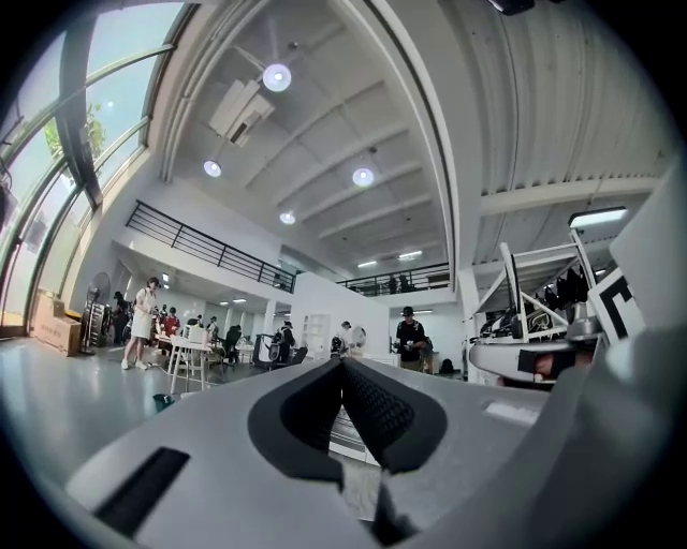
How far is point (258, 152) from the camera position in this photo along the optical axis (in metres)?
3.754

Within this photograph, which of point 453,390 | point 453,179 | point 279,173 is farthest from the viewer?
point 279,173

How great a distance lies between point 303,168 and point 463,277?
5.235 metres

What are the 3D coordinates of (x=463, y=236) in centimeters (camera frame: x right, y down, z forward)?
(161.5, -53.8, 185.3)

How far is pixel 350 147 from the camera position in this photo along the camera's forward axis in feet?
12.608

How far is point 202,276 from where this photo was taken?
12.492ft

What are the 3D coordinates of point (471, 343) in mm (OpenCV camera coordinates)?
(1991, 1042, 2011)

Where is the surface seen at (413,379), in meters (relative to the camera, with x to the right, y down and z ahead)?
(0.034, 0.049, 0.066)

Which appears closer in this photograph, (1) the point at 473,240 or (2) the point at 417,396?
(2) the point at 417,396

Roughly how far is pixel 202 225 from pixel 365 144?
5.330 m

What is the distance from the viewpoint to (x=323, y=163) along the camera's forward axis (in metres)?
4.296

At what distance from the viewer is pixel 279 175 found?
180.67 inches

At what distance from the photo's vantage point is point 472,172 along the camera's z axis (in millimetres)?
1016

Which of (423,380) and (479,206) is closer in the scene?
(423,380)

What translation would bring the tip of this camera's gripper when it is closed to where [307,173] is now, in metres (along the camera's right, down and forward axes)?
(-1.126, -3.348, 4.483)

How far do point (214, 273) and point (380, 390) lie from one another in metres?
5.582

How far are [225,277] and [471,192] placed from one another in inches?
230.07

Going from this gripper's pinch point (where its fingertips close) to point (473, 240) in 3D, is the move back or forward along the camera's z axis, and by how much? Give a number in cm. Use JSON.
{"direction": "forward", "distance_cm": 179.5}

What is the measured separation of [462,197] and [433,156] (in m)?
0.495

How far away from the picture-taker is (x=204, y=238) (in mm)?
3961

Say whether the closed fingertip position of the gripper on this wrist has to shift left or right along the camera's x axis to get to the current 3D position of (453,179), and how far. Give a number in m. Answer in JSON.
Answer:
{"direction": "right", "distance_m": 1.034}

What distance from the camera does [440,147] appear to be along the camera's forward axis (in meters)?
1.103

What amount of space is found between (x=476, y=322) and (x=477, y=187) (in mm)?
2306

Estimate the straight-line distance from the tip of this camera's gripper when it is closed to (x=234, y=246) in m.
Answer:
5.927

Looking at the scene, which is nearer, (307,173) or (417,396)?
(417,396)

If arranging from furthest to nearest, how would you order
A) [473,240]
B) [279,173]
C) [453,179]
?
1. [279,173]
2. [473,240]
3. [453,179]

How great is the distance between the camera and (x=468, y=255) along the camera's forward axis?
7.503ft
